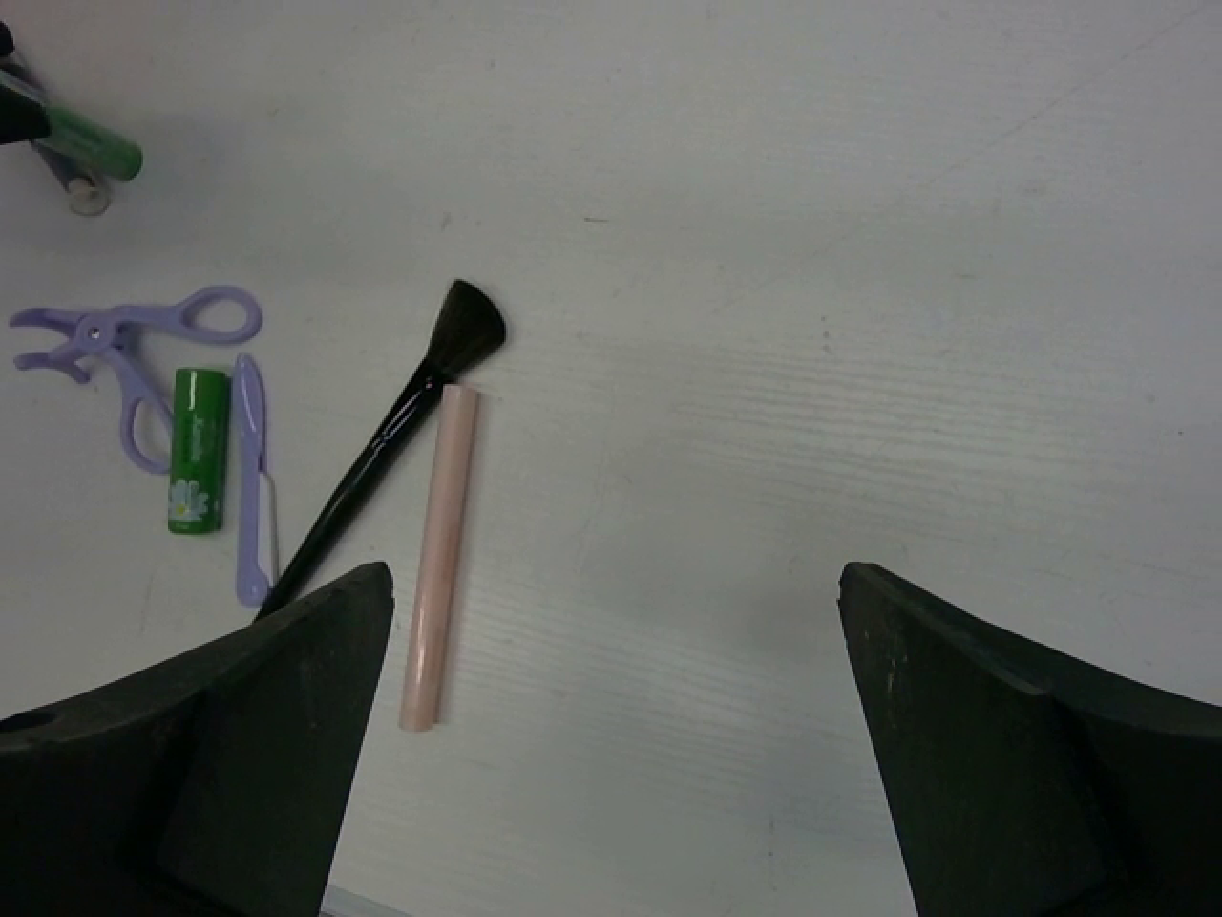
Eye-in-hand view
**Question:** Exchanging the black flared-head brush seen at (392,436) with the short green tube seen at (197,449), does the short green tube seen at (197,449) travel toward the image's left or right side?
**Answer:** Right.

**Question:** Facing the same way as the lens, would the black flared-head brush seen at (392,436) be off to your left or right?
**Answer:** Left.

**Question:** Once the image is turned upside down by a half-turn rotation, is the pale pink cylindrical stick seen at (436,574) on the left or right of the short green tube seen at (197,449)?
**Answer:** Left.

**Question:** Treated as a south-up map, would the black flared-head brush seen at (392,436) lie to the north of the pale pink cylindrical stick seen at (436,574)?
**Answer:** No.

